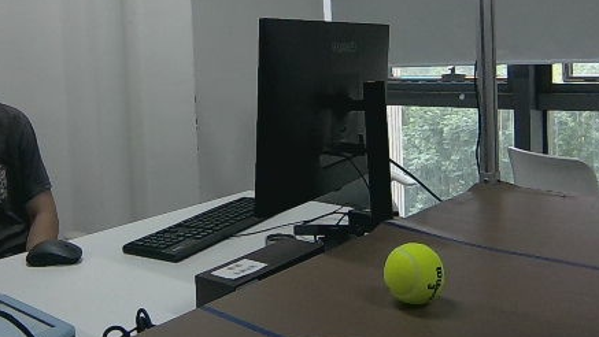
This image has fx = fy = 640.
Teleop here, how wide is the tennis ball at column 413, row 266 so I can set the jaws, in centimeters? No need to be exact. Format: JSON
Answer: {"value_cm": 7}
